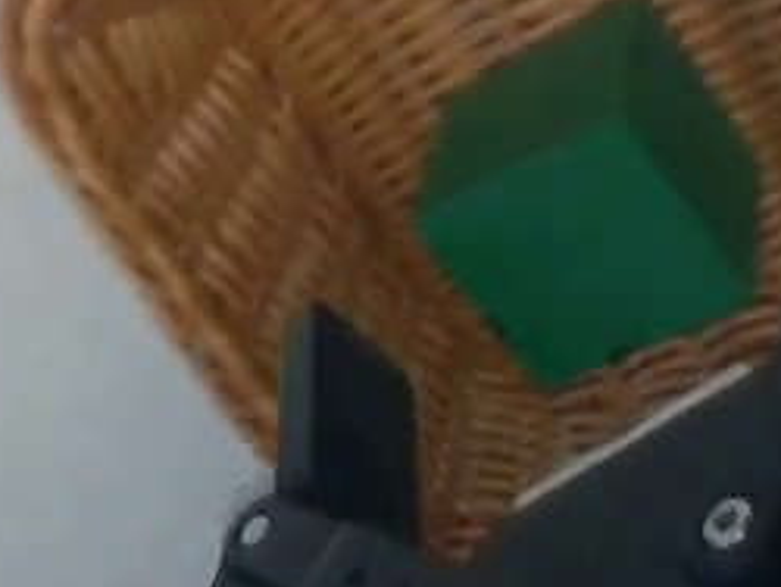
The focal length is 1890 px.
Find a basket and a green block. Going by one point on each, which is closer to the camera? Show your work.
Basket: pixel (238, 32), depth ≈ 41.5 cm
Green block: pixel (585, 204), depth ≈ 36.5 cm
Compare the depths: 36.5 < 41.5
Closer to the camera: green block
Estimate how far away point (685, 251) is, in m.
0.367
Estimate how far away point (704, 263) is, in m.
0.368
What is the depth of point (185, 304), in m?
0.400
